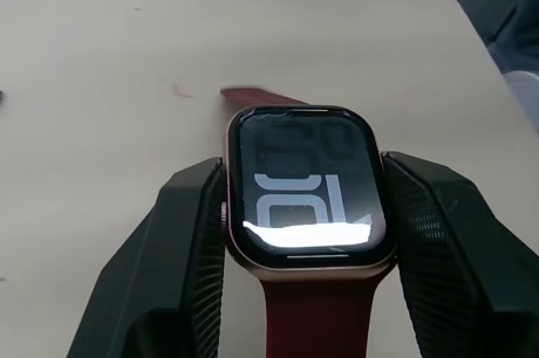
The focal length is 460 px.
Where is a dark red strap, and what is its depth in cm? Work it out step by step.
Location: (316, 321)
Edge pixels: (268, 341), (367, 340)
Size in pixels = sqrt((367 - 268)**2 + (341 - 340)**2) = 99 px
True size ~ 1.9 cm
Distance = focal length * true size / size in pixels = 460 * 1.9 / 99 = 8.8 cm
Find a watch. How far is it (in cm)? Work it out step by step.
Location: (309, 225)
Edge pixels: (229, 248), (395, 245)
Size in pixels = sqrt((395 - 229)**2 + (248 - 245)**2) = 166 px
True size ~ 3.1 cm
Distance = focal length * true size / size in pixels = 460 * 3.1 / 166 = 8.6 cm
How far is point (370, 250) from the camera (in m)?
0.084
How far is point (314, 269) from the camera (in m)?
0.083
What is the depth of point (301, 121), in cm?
10.3
